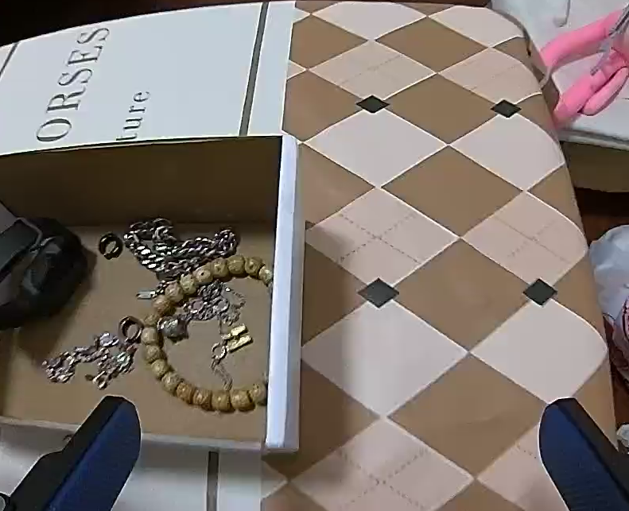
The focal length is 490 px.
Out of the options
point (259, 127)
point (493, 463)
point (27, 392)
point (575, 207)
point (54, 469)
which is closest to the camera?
point (54, 469)

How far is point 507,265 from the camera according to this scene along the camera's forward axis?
24.0cm

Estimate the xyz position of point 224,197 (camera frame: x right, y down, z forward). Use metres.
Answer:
(-0.043, -0.028, 0.234)

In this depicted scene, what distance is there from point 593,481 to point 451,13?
13.30 inches

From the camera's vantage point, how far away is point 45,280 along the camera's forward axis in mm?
228

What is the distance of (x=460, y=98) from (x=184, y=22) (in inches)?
8.28

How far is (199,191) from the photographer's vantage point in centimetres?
23.0

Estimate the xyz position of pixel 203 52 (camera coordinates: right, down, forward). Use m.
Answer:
(-0.078, -0.143, 0.318)

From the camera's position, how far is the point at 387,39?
31.4cm

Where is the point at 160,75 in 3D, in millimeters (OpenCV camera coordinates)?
(-107, -123, 310)

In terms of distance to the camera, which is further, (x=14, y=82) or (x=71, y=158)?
(x=14, y=82)

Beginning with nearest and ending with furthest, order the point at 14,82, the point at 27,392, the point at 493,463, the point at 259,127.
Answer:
the point at 493,463 → the point at 27,392 → the point at 259,127 → the point at 14,82

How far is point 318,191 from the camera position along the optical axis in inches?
10.41

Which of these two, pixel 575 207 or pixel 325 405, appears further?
pixel 575 207

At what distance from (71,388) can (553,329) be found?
24.7 centimetres

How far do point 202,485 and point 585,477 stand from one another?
17.4cm

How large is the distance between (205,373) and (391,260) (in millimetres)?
107

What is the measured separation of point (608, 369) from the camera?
0.216 metres

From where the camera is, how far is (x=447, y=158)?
269 millimetres

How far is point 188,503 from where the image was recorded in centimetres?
20.1

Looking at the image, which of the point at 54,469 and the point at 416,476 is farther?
the point at 416,476

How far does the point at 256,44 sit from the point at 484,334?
0.790 ft

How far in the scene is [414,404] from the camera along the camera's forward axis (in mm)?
215
